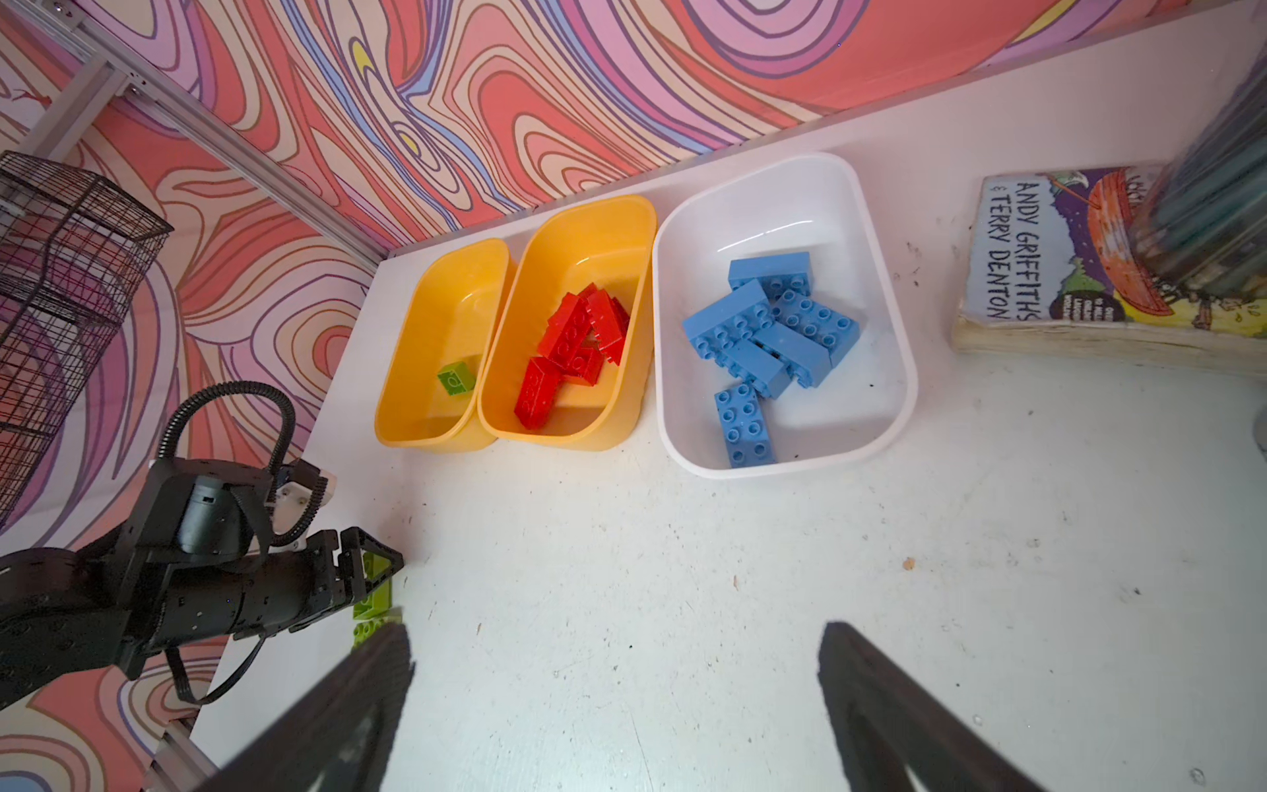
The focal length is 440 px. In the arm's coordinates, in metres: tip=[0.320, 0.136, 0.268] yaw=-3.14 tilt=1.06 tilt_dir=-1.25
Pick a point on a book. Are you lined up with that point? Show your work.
Book: at (1062, 292)
Going straight down, the gripper lands at: (790, 653)
Offset right in the picture ≈ 0.198 m
Offset up in the picture ≈ 0.179 m
Picture right, in the arm's axes = (cos(yaw), sin(yaw)) = (cos(-3.14), sin(-3.14)) = (-1.000, -0.002)
Picture up, in the arm's axes = (-sin(yaw), cos(yaw)) = (0.002, -1.000)
Move = offset right × picture right + offset up × picture up = 0.198 × (-1.000, -0.002) + 0.179 × (0.002, -1.000) = (-0.198, -0.179) m
New position = tip + move = (0.320, 0.136) + (-0.198, -0.179) = (0.122, -0.043) m
Length of the move = √((-0.198)² + (-0.179)²) = 0.267 m
Lined up (within 0.02 m)? 0.267 ≥ 0.02, so no
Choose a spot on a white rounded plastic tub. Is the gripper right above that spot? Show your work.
White rounded plastic tub: at (794, 207)
Going straight down, the gripper lands at: (790, 653)
Offset right in the picture ≈ 0.072 m
Offset up in the picture ≈ 0.325 m
Picture right, in the arm's axes = (cos(yaw), sin(yaw)) = (cos(-3.14), sin(-3.14)) = (-1.000, -0.002)
Picture up, in the arm's axes = (-sin(yaw), cos(yaw)) = (0.002, -1.000)
Move = offset right × picture right + offset up × picture up = 0.072 × (-1.000, -0.002) + 0.325 × (0.002, -1.000) = (-0.071, -0.325) m
New position = tip + move = (0.320, 0.136) + (-0.071, -0.325) = (0.249, -0.189) m
Length of the move = √((-0.071)² + (-0.325)²) = 0.333 m
Lined up (within 0.02 m)? 0.333 ≥ 0.02, so no
